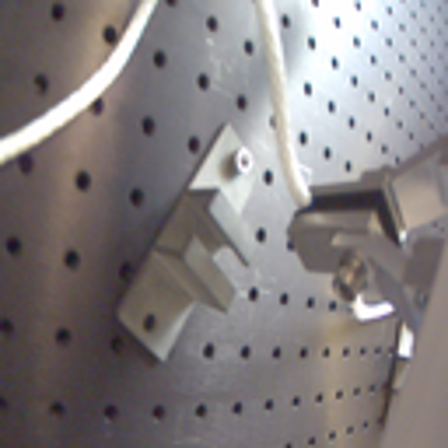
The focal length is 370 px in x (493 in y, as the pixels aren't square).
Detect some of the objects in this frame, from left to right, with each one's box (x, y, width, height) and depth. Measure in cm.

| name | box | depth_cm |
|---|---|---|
| gray metal bracket | [119, 126, 137, 234] | 16.1 |
| silver screw | [234, 147, 22, 28] | 18.9 |

